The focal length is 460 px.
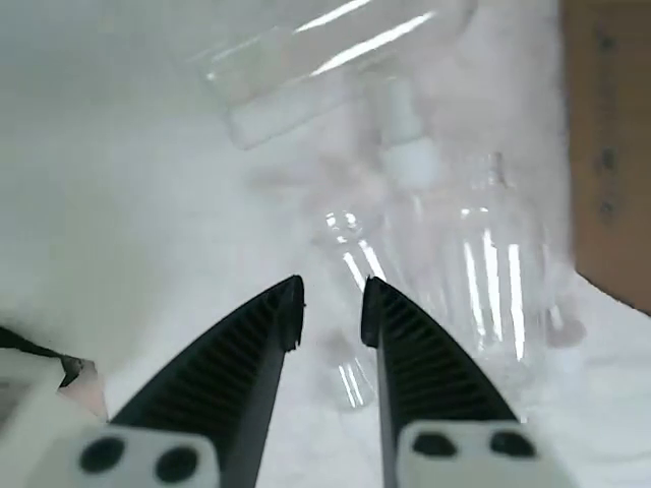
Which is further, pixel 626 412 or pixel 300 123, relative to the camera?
pixel 626 412

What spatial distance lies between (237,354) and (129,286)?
0.132 m

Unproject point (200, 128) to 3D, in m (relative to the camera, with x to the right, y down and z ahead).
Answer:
(-0.057, -0.050, 0.198)

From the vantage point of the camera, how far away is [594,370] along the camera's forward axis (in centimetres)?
26.7

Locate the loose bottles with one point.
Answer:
[494, 286]

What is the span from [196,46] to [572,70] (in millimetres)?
166

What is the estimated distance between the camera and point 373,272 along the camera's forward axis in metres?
0.232

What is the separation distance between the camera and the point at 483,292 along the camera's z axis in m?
0.243

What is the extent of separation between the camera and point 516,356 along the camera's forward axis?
25.7cm

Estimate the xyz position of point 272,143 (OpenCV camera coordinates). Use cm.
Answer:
(-2.7, -4.5, 20.6)

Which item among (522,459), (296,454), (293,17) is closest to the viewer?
(522,459)

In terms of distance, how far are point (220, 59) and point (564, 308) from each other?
21.5 cm

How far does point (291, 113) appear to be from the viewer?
20.2cm

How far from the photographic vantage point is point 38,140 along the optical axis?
18.7cm

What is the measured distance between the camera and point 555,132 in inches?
8.82

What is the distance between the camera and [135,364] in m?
0.229

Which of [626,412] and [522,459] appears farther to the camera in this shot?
[626,412]
